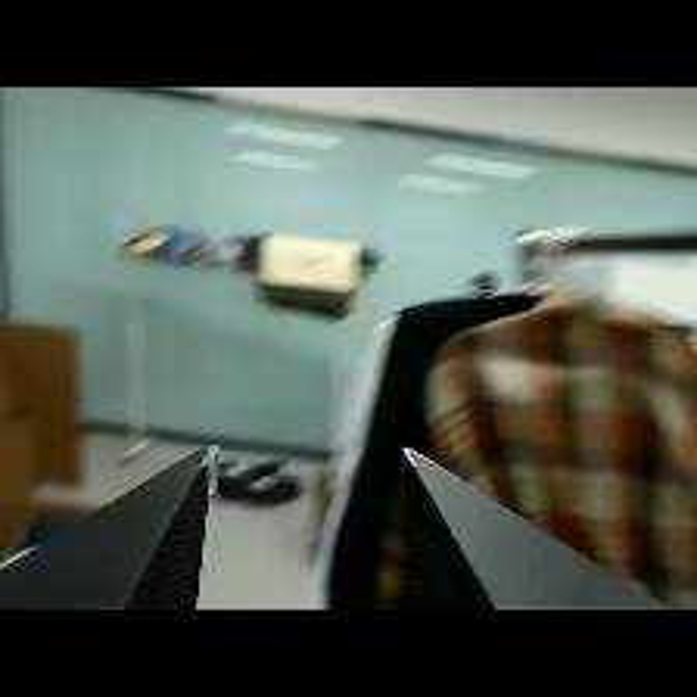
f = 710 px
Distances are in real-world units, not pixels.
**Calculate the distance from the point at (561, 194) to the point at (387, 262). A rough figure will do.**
103 cm

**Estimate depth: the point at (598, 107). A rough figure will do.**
391 cm

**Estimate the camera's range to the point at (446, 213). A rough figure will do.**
401 cm

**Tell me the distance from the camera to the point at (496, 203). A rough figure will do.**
399 cm

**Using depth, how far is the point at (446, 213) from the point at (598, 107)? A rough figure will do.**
98 cm

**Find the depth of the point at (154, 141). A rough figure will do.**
402 cm

